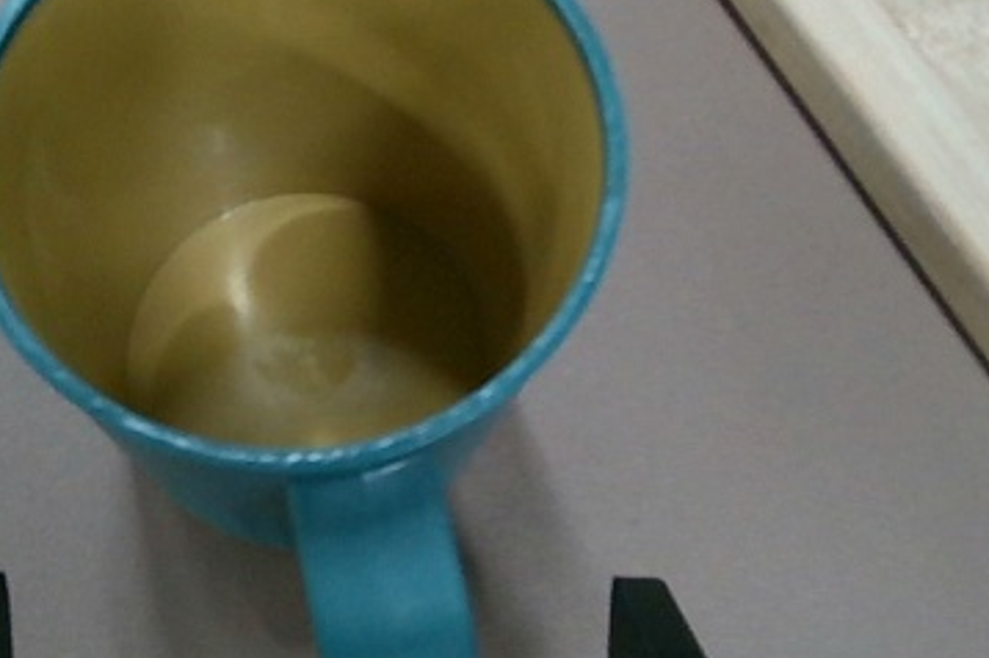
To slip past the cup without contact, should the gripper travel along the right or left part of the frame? Right.
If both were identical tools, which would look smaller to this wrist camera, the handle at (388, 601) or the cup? The cup.
